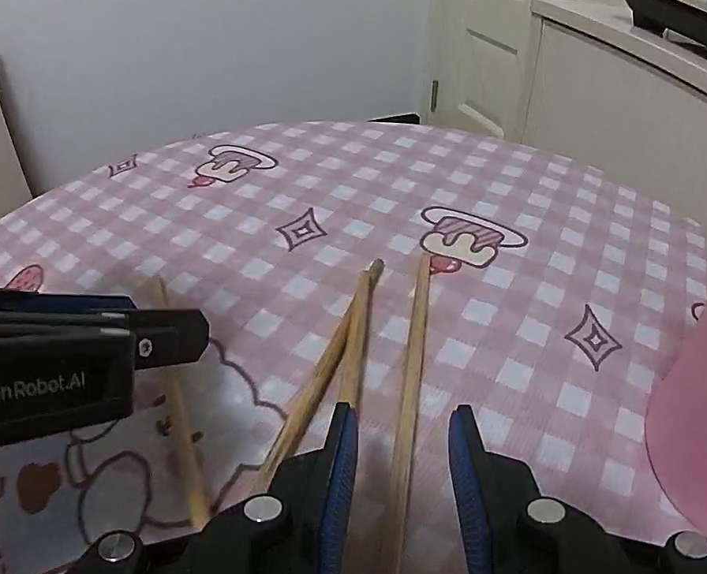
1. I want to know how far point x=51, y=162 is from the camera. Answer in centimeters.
Approximately 129.8 cm.
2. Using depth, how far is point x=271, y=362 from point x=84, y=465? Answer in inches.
Approximately 3.2 in.
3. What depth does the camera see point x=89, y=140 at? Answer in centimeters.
Approximately 131.9 cm.
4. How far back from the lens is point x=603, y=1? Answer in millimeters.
Approximately 820 mm.
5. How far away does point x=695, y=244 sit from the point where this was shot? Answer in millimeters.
Approximately 227 mm.
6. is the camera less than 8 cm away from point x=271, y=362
Nope.
